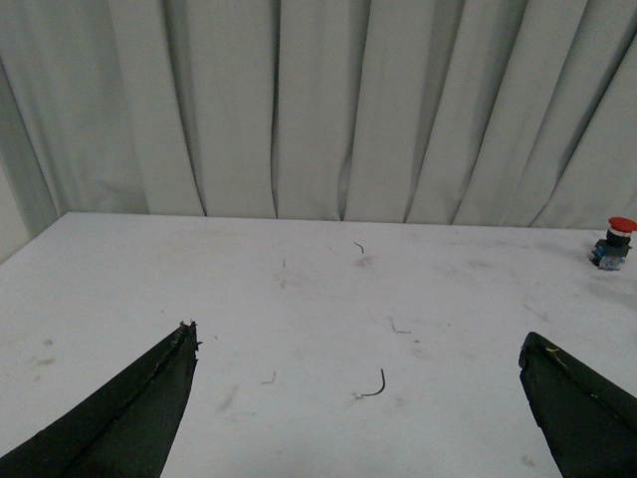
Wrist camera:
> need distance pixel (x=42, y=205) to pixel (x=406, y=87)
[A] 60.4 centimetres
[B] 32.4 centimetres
[A] 60.4 centimetres
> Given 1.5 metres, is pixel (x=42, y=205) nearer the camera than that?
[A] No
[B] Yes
[B] Yes
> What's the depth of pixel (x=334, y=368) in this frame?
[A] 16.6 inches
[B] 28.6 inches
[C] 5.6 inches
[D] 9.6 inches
[A] 16.6 inches
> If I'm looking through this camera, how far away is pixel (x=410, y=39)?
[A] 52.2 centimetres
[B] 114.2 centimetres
[A] 52.2 centimetres
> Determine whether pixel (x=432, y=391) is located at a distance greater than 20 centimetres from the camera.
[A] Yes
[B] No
[A] Yes
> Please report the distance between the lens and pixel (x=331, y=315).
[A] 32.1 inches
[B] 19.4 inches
[B] 19.4 inches
